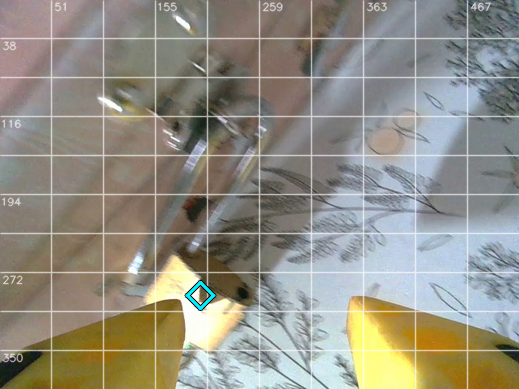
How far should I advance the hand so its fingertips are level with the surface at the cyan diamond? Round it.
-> 1cm.
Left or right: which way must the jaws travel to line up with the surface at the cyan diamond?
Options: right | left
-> left
